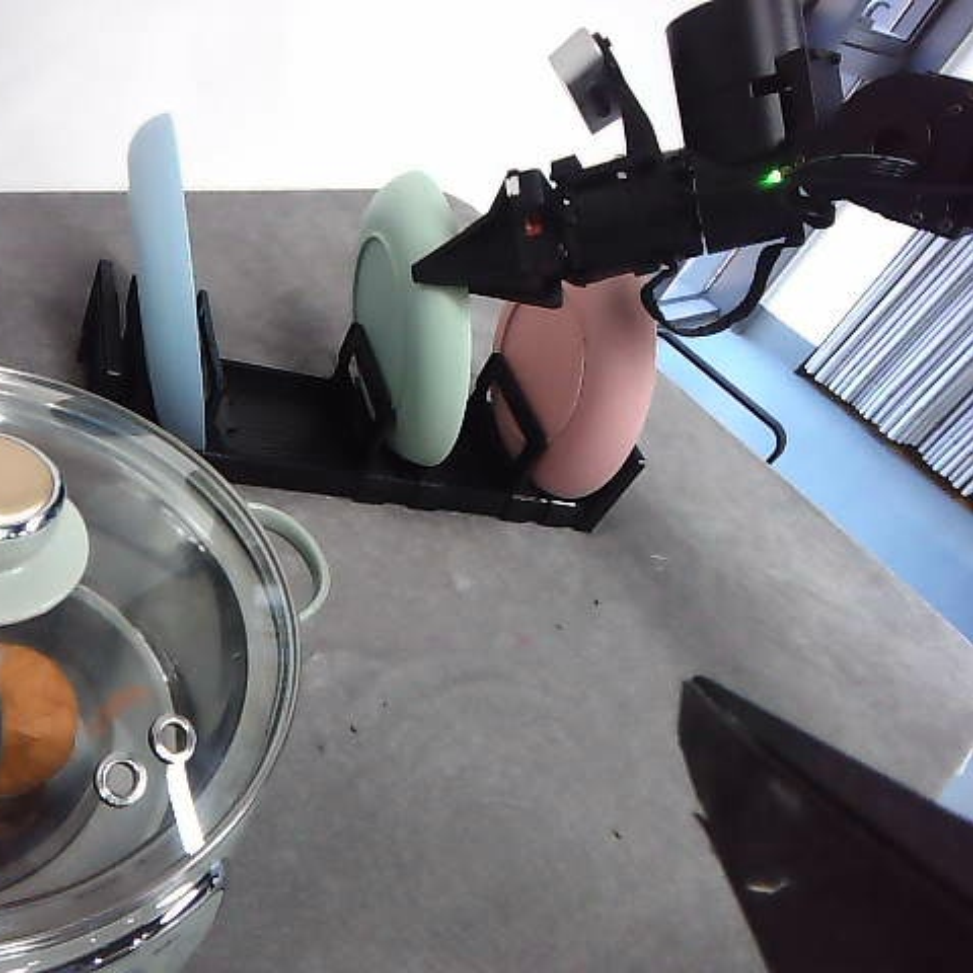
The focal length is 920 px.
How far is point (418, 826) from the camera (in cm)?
48.6
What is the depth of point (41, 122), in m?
0.755
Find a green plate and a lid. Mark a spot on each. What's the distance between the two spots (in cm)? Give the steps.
Green plate: at (418, 325), depth ~ 56.2 cm
Lid: at (171, 637), depth ~ 43.4 cm
Gap in the image plane ~ 21.1 cm
Depth gap = 56.2 - 43.4 = 12.8 cm
Distance = sqrt(gap in the image plane**2 + depth gap**2) = sqrt(21.1**2 + 12.8**2) = 24.7 cm
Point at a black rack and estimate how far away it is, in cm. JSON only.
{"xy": [288, 430], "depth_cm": 67.3}
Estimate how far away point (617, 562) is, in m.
0.728
